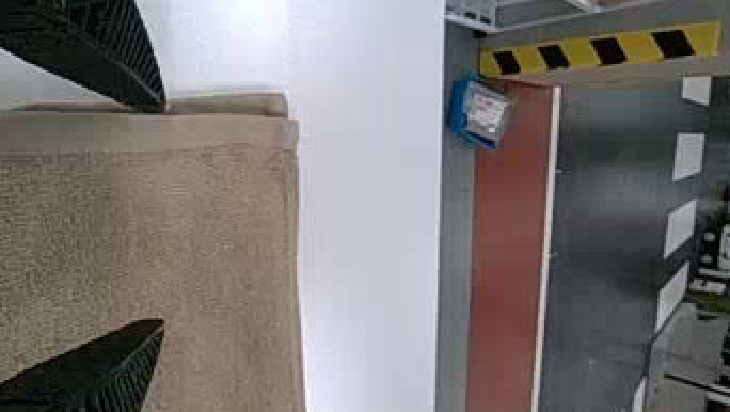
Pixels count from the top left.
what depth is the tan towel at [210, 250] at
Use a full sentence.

From the viewpoint of this photo, the tan towel at [210, 250] is 0.8 feet away.

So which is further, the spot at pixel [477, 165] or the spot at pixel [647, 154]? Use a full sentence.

Checking the spot at pixel [477, 165] against the spot at pixel [647, 154], the farther from the camera turns out to be the spot at pixel [647, 154].

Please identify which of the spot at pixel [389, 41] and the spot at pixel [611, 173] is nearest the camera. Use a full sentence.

Measured from the camera, the closer of the spot at pixel [389, 41] and the spot at pixel [611, 173] is the spot at pixel [389, 41].

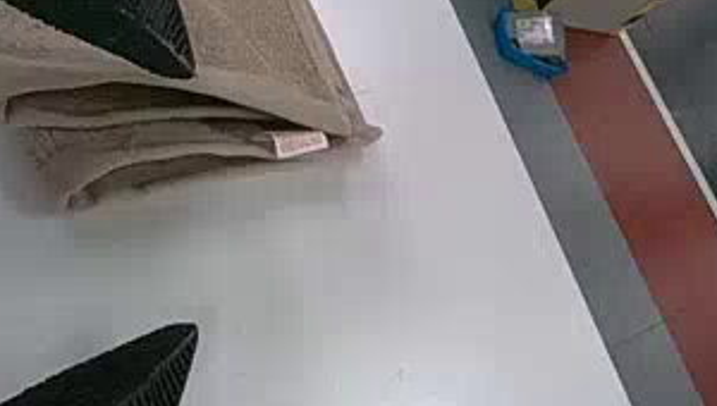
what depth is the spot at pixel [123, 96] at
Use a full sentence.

From the viewpoint of this photo, the spot at pixel [123, 96] is 0.8 feet away.

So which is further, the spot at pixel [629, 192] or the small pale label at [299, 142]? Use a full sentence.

Checking the spot at pixel [629, 192] against the small pale label at [299, 142], the farther from the camera turns out to be the spot at pixel [629, 192].

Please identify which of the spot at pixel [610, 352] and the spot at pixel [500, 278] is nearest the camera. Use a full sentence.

Measured from the camera, the closer of the spot at pixel [610, 352] and the spot at pixel [500, 278] is the spot at pixel [500, 278].

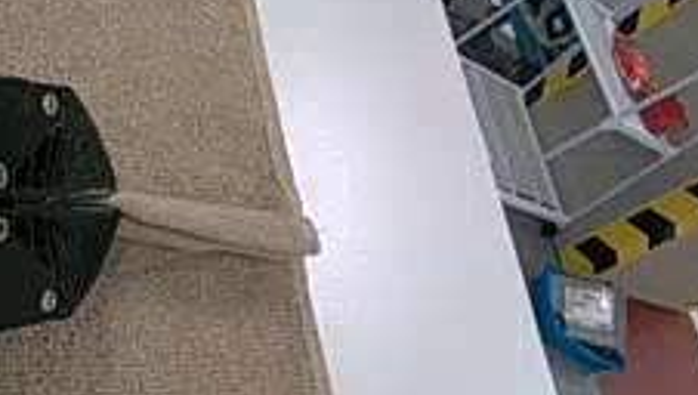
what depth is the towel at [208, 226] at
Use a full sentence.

From the viewpoint of this photo, the towel at [208, 226] is 0.7 feet away.

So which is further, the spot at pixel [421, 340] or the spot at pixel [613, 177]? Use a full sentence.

Checking the spot at pixel [421, 340] against the spot at pixel [613, 177], the farther from the camera turns out to be the spot at pixel [613, 177].

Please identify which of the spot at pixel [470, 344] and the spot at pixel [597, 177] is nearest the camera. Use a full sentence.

Measured from the camera, the closer of the spot at pixel [470, 344] and the spot at pixel [597, 177] is the spot at pixel [470, 344].

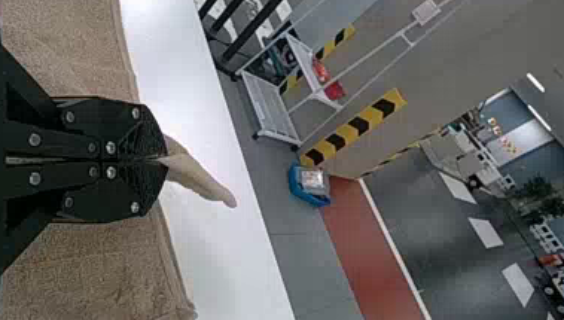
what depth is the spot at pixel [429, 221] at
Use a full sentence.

From the viewpoint of this photo, the spot at pixel [429, 221] is 12.7 feet away.

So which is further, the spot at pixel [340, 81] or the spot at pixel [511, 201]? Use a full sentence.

Checking the spot at pixel [340, 81] against the spot at pixel [511, 201], the farther from the camera turns out to be the spot at pixel [511, 201].

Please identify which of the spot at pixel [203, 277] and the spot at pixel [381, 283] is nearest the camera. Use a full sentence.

Measured from the camera, the closer of the spot at pixel [203, 277] and the spot at pixel [381, 283] is the spot at pixel [203, 277].

